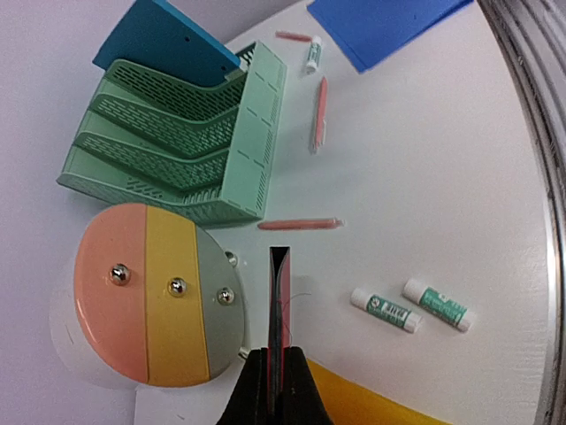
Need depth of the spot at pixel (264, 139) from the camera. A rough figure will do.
Somewhere near 49 cm.
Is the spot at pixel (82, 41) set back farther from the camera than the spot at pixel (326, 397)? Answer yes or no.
yes
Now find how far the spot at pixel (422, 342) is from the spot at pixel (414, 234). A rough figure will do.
Just about 12 cm.
